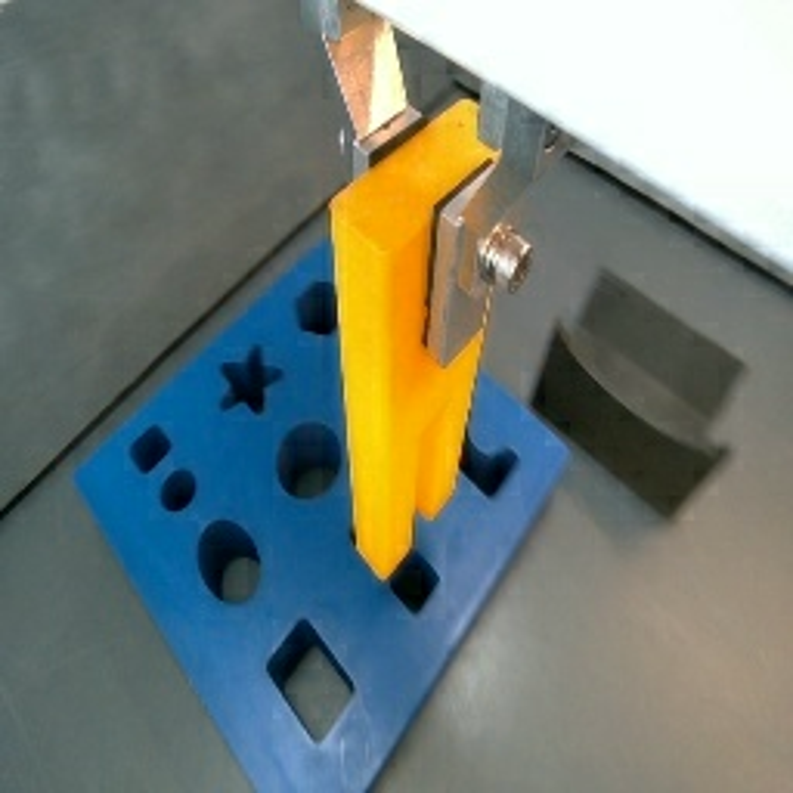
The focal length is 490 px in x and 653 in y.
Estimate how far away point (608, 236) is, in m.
0.47
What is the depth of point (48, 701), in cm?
29.7
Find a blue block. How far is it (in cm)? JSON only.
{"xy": [212, 472], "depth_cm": 30.7}
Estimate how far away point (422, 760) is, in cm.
28.3
